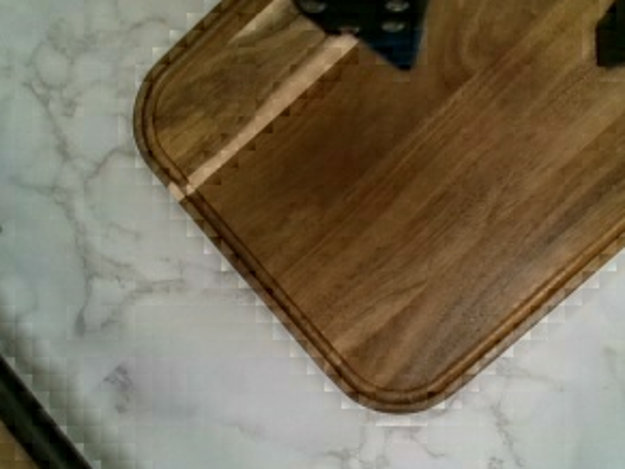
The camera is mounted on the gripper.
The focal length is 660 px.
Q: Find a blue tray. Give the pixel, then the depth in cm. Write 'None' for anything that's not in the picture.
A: None
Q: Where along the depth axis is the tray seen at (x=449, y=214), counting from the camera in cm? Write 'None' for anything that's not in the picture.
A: The tray seen at (x=449, y=214) appears at a camera distance of 43.9 cm.
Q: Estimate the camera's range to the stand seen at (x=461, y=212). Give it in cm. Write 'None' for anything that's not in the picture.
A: None
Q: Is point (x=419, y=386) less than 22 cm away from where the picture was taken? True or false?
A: False
